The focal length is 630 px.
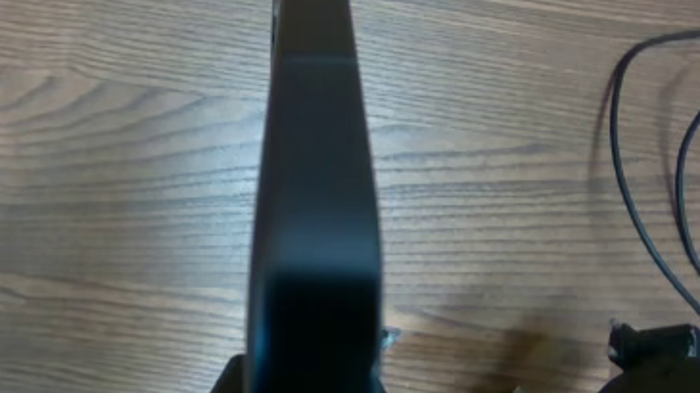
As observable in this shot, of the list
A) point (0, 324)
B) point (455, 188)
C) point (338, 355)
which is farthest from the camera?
point (455, 188)

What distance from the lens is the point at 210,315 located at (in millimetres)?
385

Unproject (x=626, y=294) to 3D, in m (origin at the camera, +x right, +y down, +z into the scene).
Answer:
(0.190, 0.068, 0.464)

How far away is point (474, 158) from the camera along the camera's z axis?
435 millimetres

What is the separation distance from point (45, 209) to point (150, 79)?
103 millimetres

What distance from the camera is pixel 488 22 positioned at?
44.1 centimetres

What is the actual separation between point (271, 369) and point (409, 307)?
373 mm

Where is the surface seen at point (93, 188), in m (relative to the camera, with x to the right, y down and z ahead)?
(-0.157, -0.004, 0.365)

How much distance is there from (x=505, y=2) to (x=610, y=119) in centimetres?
11.2

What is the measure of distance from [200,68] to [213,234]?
0.106m

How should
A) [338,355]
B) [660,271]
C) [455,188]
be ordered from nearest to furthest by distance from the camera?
[338,355], [455,188], [660,271]

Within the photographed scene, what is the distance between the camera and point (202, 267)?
383mm

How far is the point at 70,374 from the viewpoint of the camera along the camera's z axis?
360 millimetres

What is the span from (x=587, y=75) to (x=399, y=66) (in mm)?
140

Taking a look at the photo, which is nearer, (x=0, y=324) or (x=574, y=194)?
(x=0, y=324)

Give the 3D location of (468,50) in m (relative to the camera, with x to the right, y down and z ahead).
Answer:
(0.080, -0.100, 0.436)

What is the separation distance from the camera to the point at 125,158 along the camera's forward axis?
0.371 meters

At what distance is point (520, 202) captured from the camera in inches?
17.47

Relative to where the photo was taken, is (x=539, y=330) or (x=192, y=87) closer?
(x=192, y=87)

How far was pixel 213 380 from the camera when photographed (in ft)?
1.261

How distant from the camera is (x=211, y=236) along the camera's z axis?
38.6 centimetres

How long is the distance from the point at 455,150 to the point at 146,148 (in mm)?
204

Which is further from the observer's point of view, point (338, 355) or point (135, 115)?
point (135, 115)
